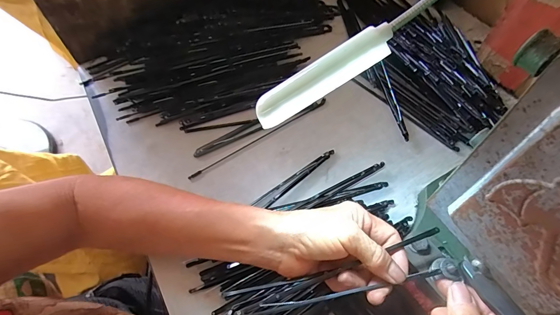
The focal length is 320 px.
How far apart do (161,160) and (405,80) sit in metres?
0.34

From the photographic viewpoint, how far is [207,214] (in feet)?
0.89

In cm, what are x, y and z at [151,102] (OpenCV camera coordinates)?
(-17.0, -7.3, 42.5)

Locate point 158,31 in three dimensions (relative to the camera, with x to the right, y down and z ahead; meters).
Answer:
(-0.171, -0.177, 0.452)

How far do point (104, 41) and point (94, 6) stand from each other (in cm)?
4.9

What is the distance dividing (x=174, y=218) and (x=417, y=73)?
36.5 centimetres

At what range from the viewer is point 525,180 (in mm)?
127

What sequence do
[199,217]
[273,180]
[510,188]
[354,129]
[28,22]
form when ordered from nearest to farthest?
1. [510,188]
2. [199,217]
3. [273,180]
4. [354,129]
5. [28,22]

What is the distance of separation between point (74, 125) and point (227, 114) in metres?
1.23

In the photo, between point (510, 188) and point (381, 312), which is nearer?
point (510, 188)

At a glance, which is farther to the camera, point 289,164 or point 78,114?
point 78,114

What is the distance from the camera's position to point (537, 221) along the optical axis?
132 millimetres

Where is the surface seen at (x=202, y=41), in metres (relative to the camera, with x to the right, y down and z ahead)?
(-0.110, -0.164, 0.454)

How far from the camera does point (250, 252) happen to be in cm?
25.8

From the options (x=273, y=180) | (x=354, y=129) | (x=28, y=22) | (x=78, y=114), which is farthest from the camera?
(x=78, y=114)

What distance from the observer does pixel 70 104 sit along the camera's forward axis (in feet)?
4.31

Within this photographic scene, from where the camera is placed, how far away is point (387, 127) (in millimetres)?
413

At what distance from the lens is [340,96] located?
0.44m

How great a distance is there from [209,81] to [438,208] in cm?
33.1

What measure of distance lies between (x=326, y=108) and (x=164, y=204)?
0.807 feet

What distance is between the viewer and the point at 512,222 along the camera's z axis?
0.14 meters

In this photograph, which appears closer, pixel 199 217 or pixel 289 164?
pixel 199 217

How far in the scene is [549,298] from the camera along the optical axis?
144 millimetres
